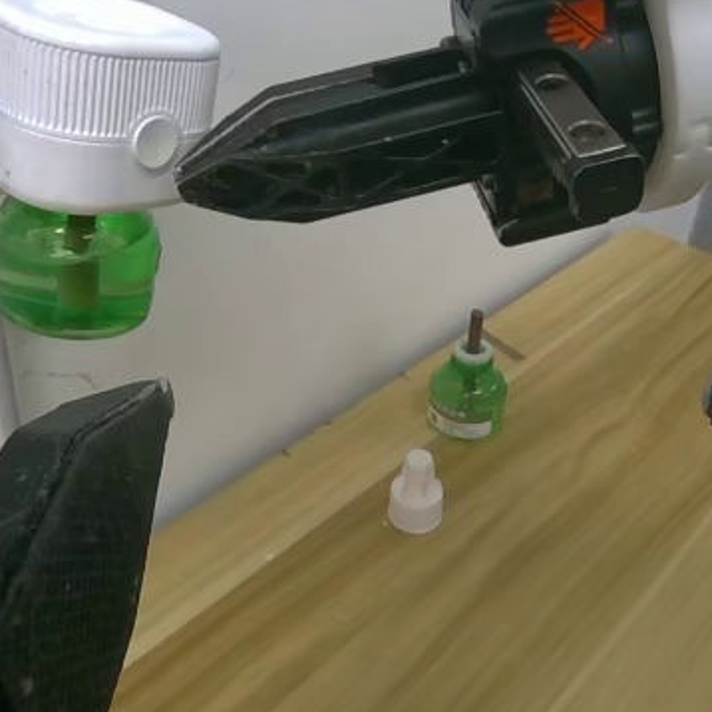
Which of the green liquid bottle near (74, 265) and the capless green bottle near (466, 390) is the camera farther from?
The capless green bottle is the more distant one.
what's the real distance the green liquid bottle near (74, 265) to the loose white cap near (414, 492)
They're about 257mm apart.
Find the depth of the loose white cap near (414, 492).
420mm, roughly.
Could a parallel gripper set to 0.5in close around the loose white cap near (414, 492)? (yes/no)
No
